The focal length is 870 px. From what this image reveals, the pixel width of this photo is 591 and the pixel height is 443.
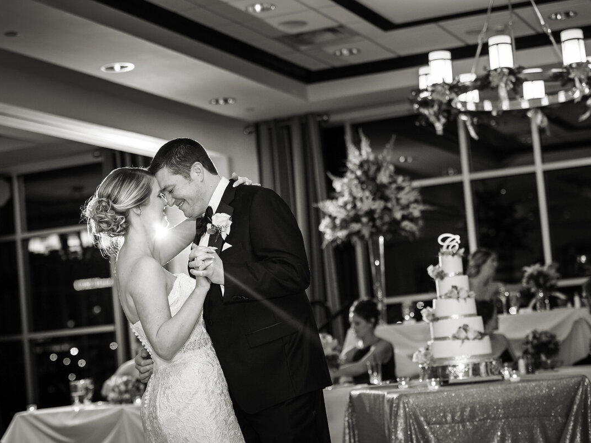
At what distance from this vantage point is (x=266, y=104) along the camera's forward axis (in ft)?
31.1

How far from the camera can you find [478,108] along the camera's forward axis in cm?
659

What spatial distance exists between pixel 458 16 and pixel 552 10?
0.85 m

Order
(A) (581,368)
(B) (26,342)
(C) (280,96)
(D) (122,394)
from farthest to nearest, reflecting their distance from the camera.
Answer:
(B) (26,342), (C) (280,96), (D) (122,394), (A) (581,368)

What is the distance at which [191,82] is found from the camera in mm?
8204

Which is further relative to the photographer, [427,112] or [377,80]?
[377,80]

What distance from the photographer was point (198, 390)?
3.26 metres

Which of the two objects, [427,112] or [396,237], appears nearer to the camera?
[427,112]

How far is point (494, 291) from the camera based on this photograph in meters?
7.05

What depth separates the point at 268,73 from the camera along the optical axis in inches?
345

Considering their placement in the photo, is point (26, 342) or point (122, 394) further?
point (26, 342)

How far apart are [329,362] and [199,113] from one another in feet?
15.3

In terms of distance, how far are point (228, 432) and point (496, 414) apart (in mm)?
1490

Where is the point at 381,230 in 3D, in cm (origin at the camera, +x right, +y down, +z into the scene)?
(88, 9, 887)

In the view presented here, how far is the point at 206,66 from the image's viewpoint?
25.3 feet

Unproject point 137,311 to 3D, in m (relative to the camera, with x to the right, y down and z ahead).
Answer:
(-0.58, 0.33, 3.20)

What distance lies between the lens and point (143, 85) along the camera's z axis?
8173 mm

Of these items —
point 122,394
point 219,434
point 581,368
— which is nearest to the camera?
point 219,434

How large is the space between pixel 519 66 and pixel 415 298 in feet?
16.4

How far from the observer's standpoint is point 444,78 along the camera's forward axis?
20.2ft

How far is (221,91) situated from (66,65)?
1.77 m

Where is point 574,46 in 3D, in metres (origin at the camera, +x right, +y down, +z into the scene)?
(1.87, -1.17, 5.85)

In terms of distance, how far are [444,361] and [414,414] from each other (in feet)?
1.55
